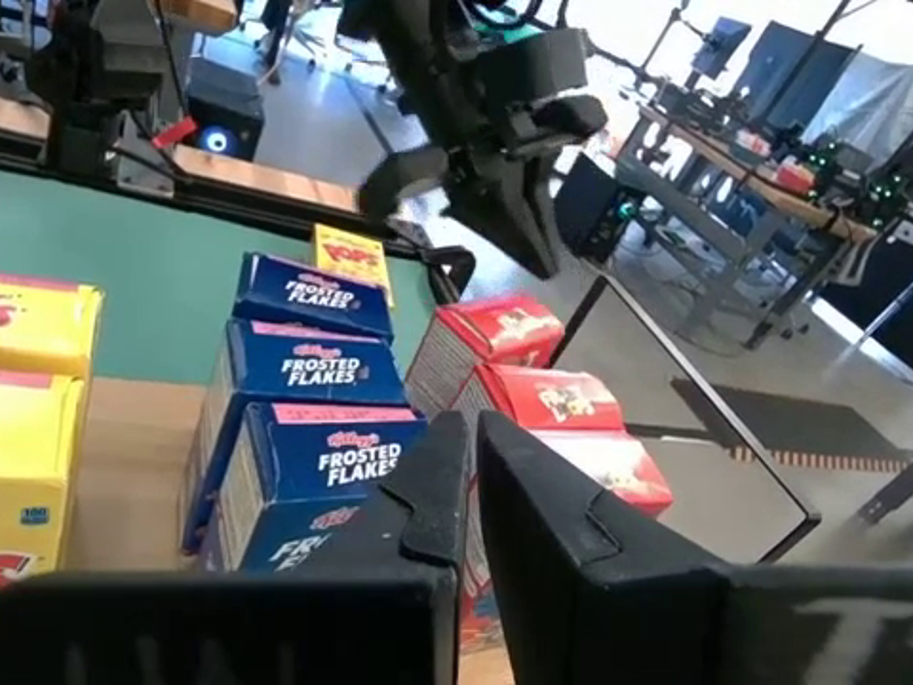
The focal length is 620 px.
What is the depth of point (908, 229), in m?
3.76
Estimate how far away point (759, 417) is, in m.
2.69
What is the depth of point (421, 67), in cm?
36.4
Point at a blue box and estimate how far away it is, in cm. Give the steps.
Pixel: (290, 293)
Opposite edges: (238, 284), (387, 306)
Size in pixels = sqrt((387 - 238)**2 + (306 - 284)**2) = 151 px
Actual size ~ 6.9 cm
Depth = focal length * actual size / size in pixels = 620 * 6.9 / 151 = 28.3 cm
